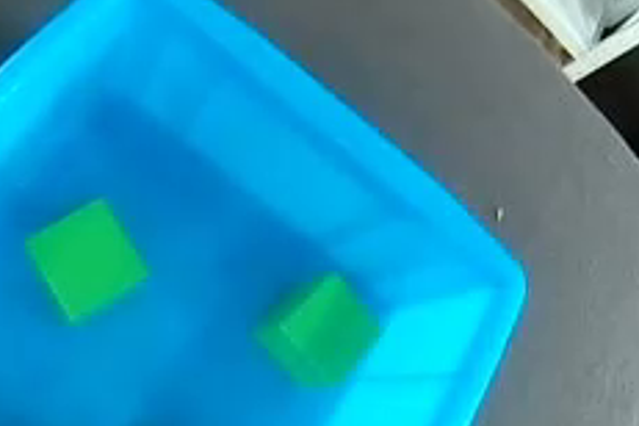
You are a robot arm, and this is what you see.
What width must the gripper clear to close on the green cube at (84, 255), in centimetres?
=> Approximately 2.9 cm
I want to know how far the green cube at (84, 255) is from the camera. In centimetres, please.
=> Approximately 17.3 cm
